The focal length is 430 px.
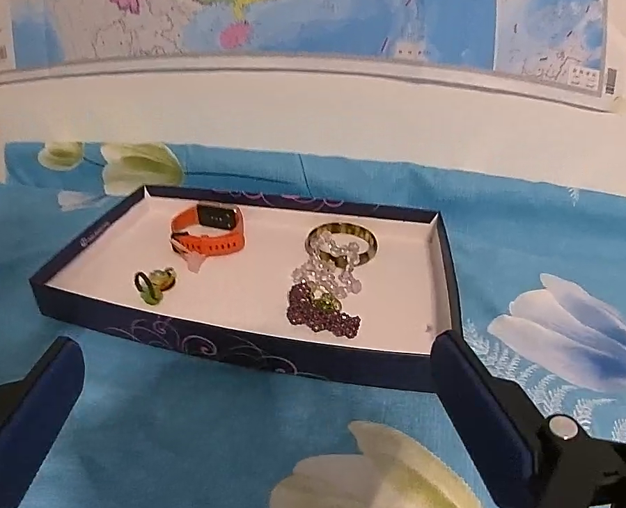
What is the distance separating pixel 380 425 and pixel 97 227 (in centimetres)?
28.4

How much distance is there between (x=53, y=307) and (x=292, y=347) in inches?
6.95

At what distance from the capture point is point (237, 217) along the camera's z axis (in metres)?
0.38

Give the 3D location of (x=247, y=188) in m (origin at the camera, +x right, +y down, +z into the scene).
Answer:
(-0.072, -0.073, 0.467)

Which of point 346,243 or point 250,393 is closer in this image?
point 250,393

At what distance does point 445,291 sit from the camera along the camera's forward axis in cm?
30.5

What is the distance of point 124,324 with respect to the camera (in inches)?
10.12

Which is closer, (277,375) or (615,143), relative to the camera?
(277,375)

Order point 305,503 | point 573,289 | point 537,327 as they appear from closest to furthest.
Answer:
point 305,503 < point 537,327 < point 573,289

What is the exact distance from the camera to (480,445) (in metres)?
0.08

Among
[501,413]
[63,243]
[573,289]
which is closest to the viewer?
[501,413]

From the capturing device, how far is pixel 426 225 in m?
0.39

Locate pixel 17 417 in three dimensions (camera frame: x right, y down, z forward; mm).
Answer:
(-57, 34, 66)

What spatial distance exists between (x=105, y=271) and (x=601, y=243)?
506 mm

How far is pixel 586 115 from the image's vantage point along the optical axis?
384mm

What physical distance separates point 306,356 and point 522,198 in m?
0.32

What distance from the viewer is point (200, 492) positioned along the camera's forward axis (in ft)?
0.59

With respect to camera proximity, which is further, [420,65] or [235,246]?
[420,65]

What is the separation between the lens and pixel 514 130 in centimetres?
41.1

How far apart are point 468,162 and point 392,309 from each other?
22.0 cm

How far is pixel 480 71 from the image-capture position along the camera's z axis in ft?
1.27

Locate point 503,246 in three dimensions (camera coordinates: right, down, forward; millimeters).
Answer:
(186, -4, 387)

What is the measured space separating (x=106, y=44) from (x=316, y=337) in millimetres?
433
